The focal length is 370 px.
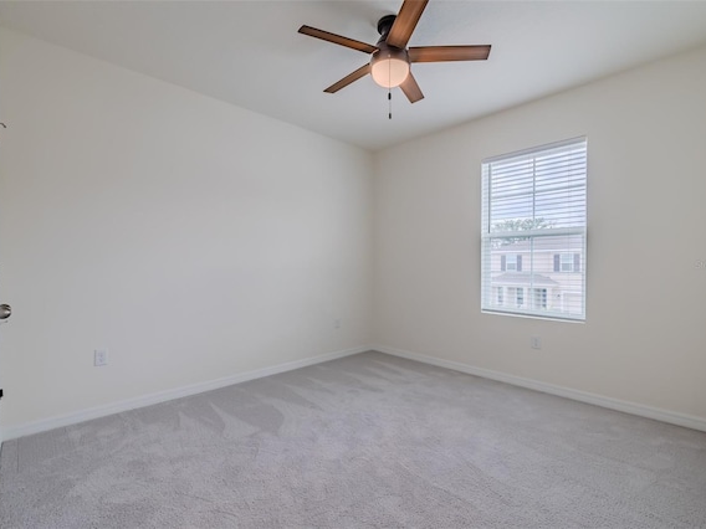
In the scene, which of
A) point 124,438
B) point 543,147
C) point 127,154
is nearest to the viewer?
point 124,438

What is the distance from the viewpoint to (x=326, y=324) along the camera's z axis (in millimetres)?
4305

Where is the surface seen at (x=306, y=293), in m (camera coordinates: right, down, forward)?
(-0.52, 0.32, 4.09)

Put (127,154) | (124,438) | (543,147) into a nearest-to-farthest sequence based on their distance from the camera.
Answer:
(124,438)
(127,154)
(543,147)

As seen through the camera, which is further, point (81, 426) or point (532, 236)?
point (532, 236)

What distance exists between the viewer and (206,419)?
265cm

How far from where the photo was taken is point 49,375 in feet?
8.05

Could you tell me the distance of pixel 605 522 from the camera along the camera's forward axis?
168 cm

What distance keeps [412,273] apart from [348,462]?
260 cm

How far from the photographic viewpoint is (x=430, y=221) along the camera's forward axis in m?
4.20

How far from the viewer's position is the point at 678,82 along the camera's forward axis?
269cm

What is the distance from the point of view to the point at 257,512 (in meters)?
1.68

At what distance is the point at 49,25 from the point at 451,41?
2.56m

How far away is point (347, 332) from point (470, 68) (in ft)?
9.92

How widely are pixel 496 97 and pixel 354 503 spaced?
325 cm

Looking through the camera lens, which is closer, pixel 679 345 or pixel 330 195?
pixel 679 345

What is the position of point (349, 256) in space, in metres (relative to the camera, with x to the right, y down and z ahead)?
(-0.04, -0.10, 4.58)

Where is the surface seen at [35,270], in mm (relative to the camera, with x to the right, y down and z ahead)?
(-2097, 36, 2400)

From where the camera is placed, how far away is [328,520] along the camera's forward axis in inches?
64.7

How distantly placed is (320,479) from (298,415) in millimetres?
839

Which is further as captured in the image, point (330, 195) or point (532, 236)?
point (330, 195)

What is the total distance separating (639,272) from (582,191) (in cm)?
76

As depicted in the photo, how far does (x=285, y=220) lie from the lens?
3.88 m
